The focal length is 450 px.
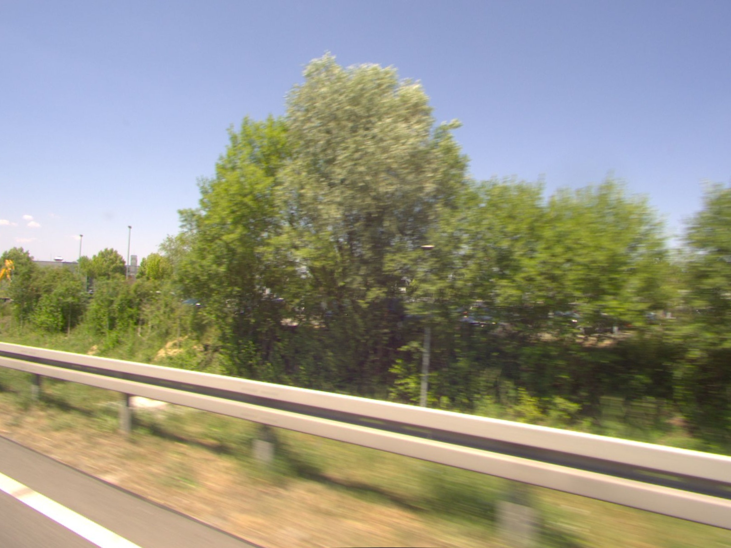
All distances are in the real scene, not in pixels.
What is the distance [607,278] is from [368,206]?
21.3 ft

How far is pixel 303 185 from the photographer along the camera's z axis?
540 inches

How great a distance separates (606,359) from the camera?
13.3m

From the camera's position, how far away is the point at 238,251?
15200mm

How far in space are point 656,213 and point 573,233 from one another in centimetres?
203

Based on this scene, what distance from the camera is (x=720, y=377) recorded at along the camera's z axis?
1170 centimetres

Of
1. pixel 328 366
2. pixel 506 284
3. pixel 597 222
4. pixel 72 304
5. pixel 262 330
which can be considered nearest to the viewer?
pixel 597 222

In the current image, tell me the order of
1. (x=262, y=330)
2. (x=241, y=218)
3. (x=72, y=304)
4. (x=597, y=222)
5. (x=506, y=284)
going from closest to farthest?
(x=597, y=222) < (x=506, y=284) < (x=241, y=218) < (x=262, y=330) < (x=72, y=304)

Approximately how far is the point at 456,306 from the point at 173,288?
16818 millimetres

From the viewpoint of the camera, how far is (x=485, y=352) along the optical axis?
14155 millimetres

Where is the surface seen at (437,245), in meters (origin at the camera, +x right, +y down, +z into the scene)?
(2.12, -0.79, 13.11)

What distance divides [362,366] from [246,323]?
6.91 m

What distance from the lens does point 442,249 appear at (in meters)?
12.2

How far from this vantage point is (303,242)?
14.0 metres

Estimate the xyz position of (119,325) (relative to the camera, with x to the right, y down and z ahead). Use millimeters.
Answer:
(-13230, 2698, 24801)

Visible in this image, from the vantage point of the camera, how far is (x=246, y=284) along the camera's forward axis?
58.2ft

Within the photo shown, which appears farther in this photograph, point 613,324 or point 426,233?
point 426,233

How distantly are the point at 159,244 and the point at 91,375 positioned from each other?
45.8 metres

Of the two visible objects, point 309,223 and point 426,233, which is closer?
point 426,233

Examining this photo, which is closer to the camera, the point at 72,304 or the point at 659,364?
the point at 659,364

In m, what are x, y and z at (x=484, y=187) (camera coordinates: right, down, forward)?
(3.65, -2.52, 13.57)

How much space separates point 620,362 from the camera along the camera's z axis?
1132cm

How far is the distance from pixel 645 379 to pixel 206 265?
568 inches
